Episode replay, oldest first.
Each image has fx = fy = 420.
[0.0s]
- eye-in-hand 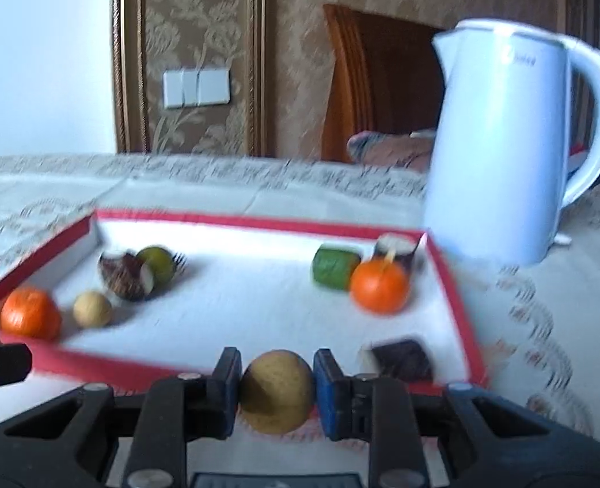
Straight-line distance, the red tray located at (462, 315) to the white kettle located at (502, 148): 197 millimetres.
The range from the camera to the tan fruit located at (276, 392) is 120 millimetres.
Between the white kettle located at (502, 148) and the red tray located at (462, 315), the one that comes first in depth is the red tray.
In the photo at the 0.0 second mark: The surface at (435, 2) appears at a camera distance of 1469 millimetres.
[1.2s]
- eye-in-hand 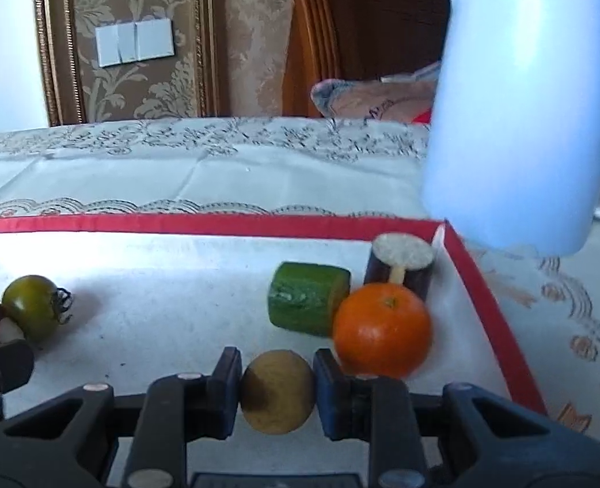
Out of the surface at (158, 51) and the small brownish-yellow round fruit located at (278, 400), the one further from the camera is the surface at (158, 51).
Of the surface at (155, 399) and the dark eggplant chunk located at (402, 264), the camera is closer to the surface at (155, 399).
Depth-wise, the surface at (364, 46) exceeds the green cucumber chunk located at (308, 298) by 978 millimetres.
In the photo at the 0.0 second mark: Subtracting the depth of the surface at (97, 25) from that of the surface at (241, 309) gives -551 millimetres.
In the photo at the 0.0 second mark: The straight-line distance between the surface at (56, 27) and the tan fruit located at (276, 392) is 1089 millimetres.
